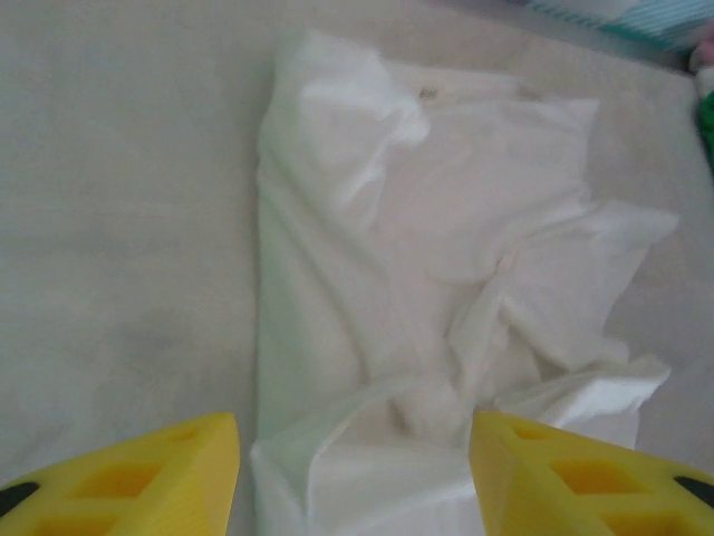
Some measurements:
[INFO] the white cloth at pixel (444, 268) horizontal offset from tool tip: Right: 5.4 centimetres
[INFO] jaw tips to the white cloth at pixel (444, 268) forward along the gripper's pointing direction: 16.1 centimetres
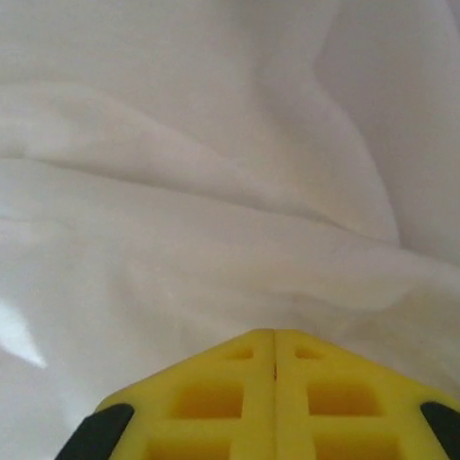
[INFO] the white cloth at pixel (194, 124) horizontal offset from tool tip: Left: 1.9 centimetres
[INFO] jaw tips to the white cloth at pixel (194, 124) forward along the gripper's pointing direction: 3.5 centimetres
